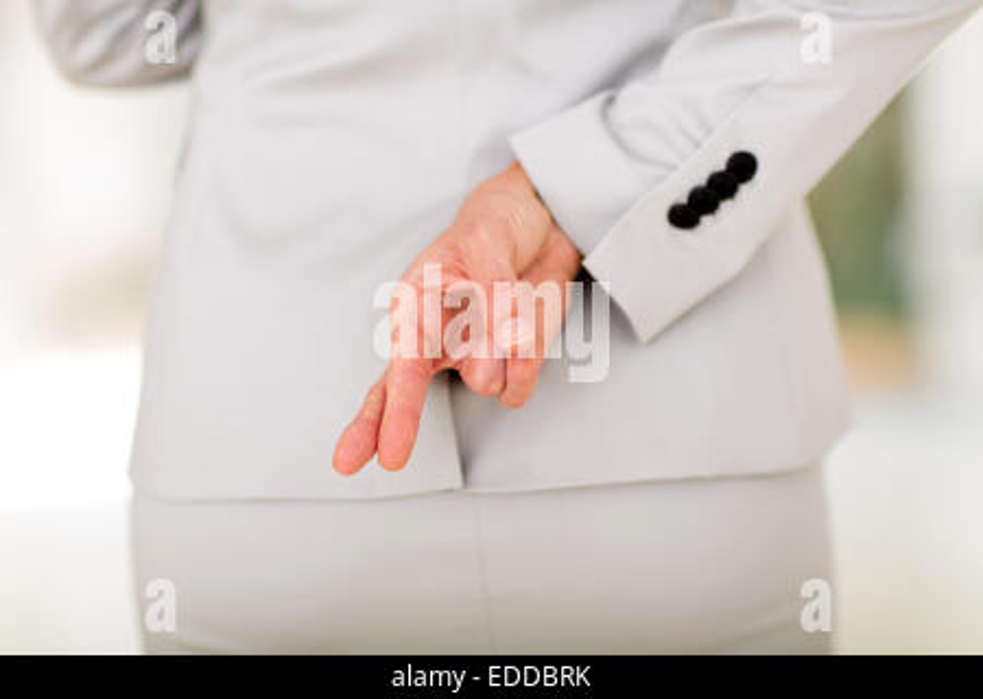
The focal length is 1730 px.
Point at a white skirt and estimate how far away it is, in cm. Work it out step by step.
Location: (494, 573)
Opposite edges: (140, 579), (828, 566)
Apparent size = √((828 - 140)² + (579 - 566)²) = 688 px
Physical size ≈ 37.0 cm
Depth = focal length × physical size / apparent size = 1730 × 37.0 / 688 = 93.0 cm
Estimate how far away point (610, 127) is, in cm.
91.6
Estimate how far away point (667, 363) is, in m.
0.924
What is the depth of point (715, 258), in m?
0.912
